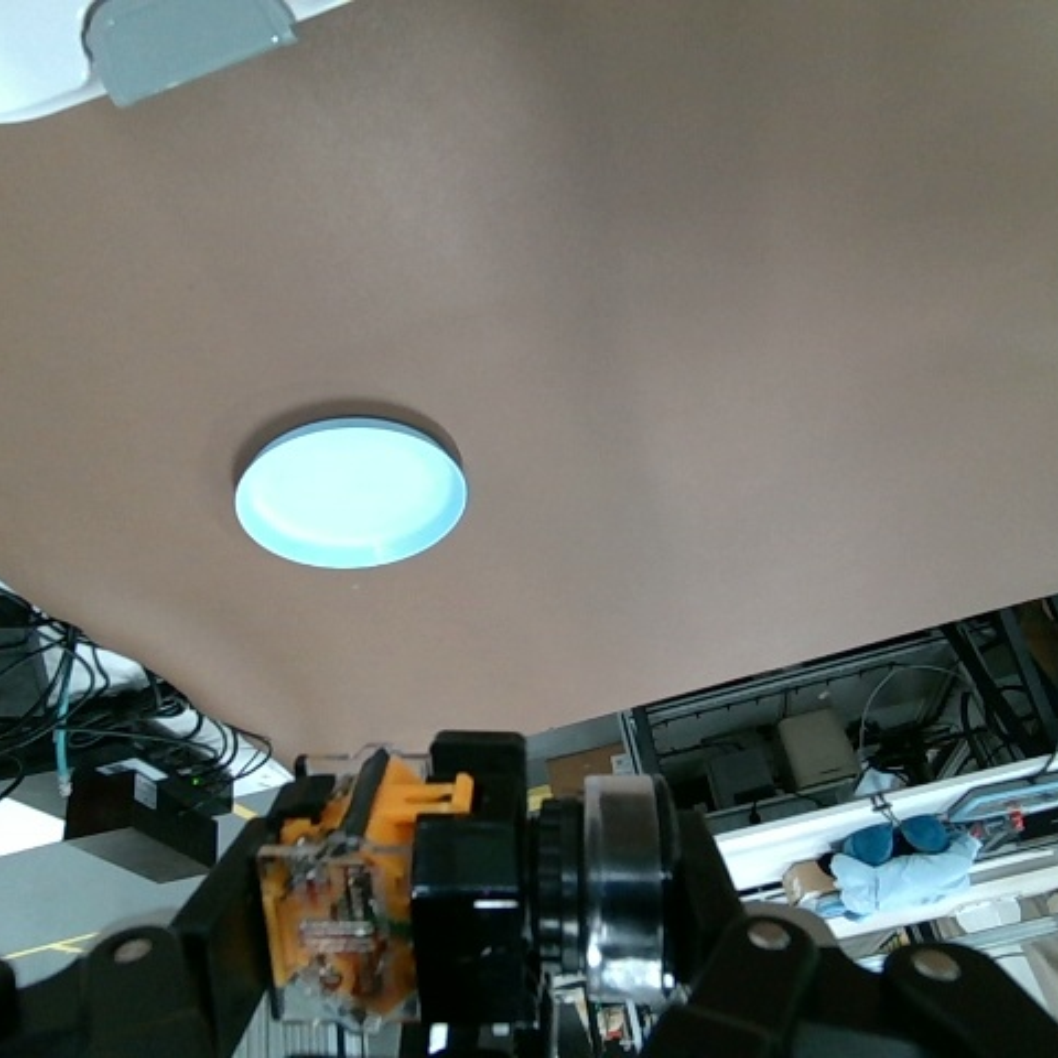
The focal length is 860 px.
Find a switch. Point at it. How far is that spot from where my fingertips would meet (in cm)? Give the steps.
Where the fingertips would meet: pixel (475, 843), depth ≈ 16.4 cm
Switch: pixel (382, 895), depth ≈ 13.0 cm
Ahead = object depth − fingertip depth = 13.0 − 16.4 = -3.4 cm
Right of the fingertips ≈ -1.2 cm
Down from the fingertips ≈ -0.4 cm
Distance = √(ahead² + right² + down²) = √((-3.4)² + (-1.2)² + (-0.4)²) = 3.6 cm
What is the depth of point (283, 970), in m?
0.134
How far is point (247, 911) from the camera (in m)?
0.130
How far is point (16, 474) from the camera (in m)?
0.628
